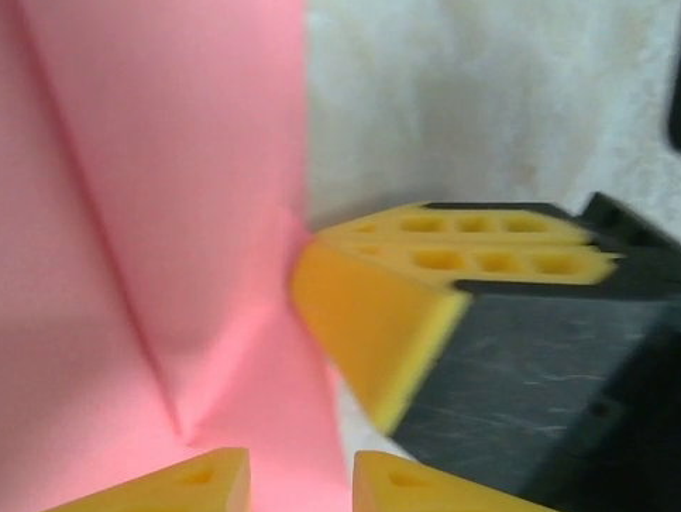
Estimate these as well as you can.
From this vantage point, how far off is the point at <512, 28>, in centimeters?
The depth is 19.2 cm.
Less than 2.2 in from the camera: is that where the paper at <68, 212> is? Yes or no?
No
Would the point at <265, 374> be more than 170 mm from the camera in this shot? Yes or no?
No
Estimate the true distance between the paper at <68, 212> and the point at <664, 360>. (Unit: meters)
Estimated: 0.105 m.
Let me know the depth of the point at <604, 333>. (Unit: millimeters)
It's roughly 95 mm from the lens.
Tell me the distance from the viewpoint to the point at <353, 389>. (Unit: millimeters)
102 mm, roughly.
